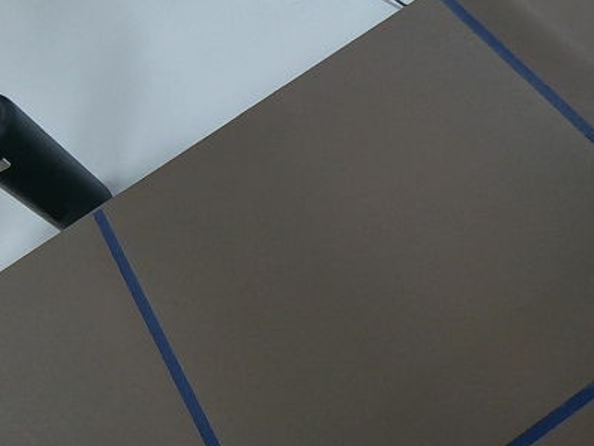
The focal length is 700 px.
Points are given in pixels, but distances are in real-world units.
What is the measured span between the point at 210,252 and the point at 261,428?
0.17 metres

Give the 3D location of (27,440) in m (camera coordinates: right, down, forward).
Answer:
(-0.224, 0.183, 0.604)

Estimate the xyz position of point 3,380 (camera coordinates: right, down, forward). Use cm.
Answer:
(-25.6, 13.9, 63.8)

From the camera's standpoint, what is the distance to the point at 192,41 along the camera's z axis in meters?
0.91

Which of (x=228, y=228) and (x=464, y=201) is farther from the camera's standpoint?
(x=228, y=228)

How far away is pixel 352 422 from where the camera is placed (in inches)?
20.79

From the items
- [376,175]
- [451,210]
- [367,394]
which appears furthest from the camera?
[376,175]

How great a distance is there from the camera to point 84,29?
0.98 m

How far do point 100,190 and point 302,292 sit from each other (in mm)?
321

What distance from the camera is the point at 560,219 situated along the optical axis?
0.55 m

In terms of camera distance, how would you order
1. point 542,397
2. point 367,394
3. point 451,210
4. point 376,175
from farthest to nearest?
point 376,175, point 451,210, point 367,394, point 542,397

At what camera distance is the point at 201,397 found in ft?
1.89

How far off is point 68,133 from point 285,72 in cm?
28.4

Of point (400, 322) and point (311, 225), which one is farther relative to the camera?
point (311, 225)

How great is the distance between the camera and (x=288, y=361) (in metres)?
0.57

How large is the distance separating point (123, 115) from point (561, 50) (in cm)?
52.6

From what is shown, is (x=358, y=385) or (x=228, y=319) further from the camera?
(x=228, y=319)

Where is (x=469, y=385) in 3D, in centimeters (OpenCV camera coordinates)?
(13.0, 12.3, 51.3)

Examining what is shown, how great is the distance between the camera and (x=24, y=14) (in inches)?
40.52

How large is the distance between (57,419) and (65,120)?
0.43 m

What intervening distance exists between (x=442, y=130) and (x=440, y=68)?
7.0 centimetres

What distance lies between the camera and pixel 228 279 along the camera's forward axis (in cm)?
61.7

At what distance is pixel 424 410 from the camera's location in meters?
0.52
